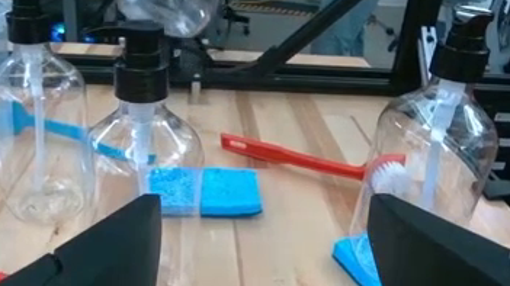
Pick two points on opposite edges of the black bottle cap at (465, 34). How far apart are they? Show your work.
Physical size ≈ 4.0 cm
Edge pixels: (454, 80), (472, 8)
Size in pixels = √((472 − 454)² + (80 − 8)²) = 74 px
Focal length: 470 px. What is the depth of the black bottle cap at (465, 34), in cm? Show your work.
Depth = focal length × physical size ÷ size in pixels = 470 × 4.0 ÷ 74 = 25.4 cm
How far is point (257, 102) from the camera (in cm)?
63.6
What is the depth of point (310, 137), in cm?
55.7
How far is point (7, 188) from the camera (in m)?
0.380
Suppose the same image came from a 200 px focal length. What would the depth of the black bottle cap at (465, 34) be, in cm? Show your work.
Depth = focal length × physical size ÷ size in pixels = 200 × 4.0 ÷ 74 = 10.8 cm
